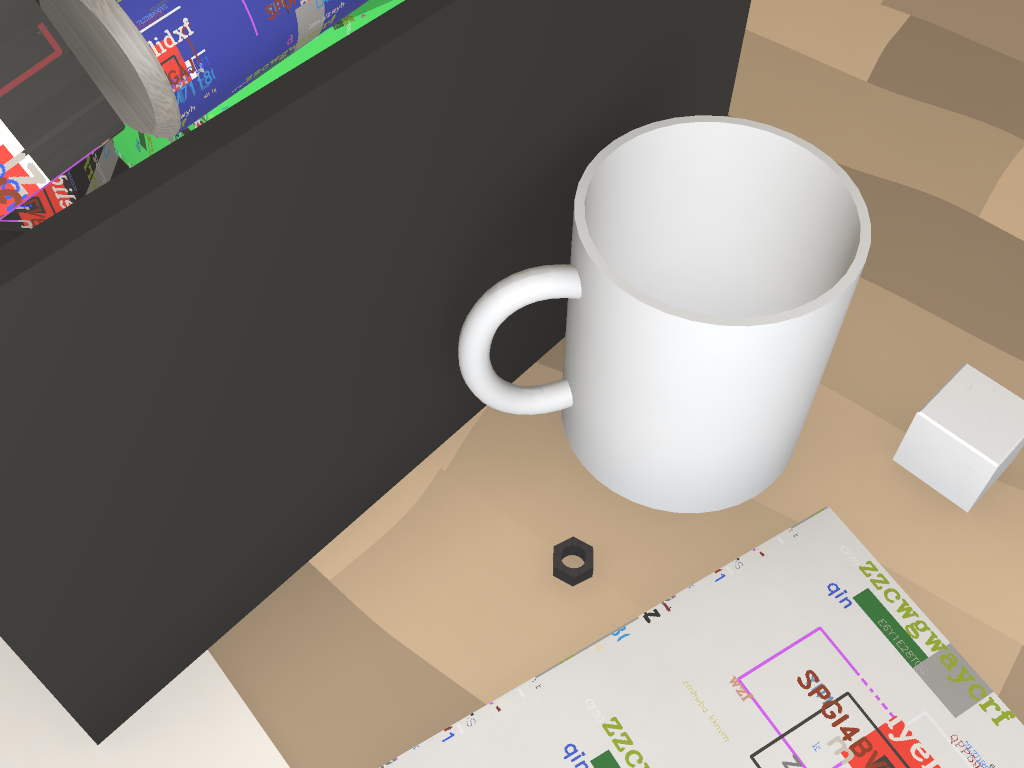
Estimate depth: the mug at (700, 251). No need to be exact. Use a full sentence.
In camera coordinates, the mug at (700, 251) has a depth of 390 mm.
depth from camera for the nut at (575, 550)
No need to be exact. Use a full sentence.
In this image, the depth of the nut at (575, 550) is roughly 363 mm.
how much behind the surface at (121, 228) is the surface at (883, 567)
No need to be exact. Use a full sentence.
How much farther the surface at (883, 567) is than the surface at (121, 228) from the camera: 143 mm.
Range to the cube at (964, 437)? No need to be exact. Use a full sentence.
The camera sees the cube at (964, 437) at a depth of 358 mm.
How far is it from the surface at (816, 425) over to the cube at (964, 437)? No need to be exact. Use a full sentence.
The vector from the surface at (816, 425) to the cube at (964, 437) has a length of 54 mm.
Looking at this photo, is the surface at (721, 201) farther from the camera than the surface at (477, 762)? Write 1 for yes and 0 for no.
1
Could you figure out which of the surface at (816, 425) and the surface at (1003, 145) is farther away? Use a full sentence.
Of the surface at (816, 425) and the surface at (1003, 145), the one with the larger depth is the surface at (1003, 145).
